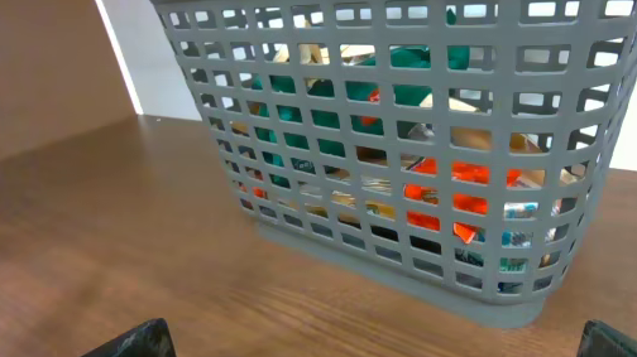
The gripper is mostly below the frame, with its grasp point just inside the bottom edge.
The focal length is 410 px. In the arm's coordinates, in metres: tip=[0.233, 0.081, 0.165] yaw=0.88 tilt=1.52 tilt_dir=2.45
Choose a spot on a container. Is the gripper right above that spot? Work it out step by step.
Container: pixel (406, 129)
Where the gripper would land: below the image
Offset right in the image ≈ 0.017 m
Offset up in the image ≈ 0.189 m
Image right, in the arm's axes = (cos(yaw), sin(yaw)) = (cos(0.88), sin(0.88)) = (0.637, 0.771)
Image up, in the arm's axes = (-sin(yaw), cos(yaw)) = (-0.771, 0.637)
Move = offset right × image right + offset up × image up = 0.017 × (0.637, 0.771) + 0.189 × (-0.771, 0.637) = (-0.135, 0.134) m
Goal = tip + move = (0.233, 0.081) + (-0.135, 0.134) = (0.098, 0.215) m
Length of the move = √((-0.135)² + 0.134²) = 0.190 m
Lined up (within 0.02 m)? 0.190 ≥ 0.02, so no
